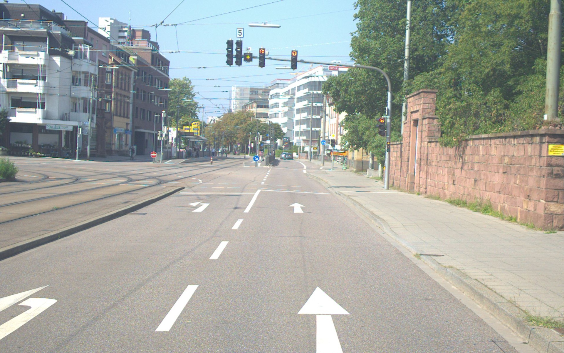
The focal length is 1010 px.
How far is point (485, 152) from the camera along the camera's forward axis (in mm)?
26443

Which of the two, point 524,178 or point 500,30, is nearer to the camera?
point 524,178

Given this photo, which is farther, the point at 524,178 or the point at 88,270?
the point at 524,178

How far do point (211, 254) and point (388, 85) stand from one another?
38.1 m

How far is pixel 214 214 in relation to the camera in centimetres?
2540

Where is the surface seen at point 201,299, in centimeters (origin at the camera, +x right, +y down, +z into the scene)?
(-84, 135, 1079)

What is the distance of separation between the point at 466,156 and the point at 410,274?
16967 mm

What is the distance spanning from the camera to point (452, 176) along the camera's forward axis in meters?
32.1

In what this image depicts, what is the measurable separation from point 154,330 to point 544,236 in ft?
38.9

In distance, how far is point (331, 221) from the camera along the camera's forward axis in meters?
23.4

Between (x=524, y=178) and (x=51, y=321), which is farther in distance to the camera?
(x=524, y=178)

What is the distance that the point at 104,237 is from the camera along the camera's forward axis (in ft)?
60.6

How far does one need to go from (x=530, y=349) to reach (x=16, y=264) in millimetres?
8240

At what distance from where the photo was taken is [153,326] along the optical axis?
9110 millimetres

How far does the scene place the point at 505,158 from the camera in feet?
78.6

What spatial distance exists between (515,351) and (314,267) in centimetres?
602

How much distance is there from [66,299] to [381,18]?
4640cm

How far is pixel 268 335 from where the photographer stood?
28.5 ft

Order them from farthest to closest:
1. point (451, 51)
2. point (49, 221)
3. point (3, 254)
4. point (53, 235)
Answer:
point (451, 51) → point (49, 221) → point (53, 235) → point (3, 254)

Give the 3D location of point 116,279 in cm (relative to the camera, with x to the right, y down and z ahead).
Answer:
(-203, 131, 1246)

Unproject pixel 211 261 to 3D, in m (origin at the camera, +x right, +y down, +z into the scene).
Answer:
(-1.00, 1.28, 14.71)

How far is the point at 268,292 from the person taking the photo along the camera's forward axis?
11.5m

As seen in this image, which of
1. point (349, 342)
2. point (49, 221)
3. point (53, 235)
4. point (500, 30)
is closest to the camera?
point (349, 342)
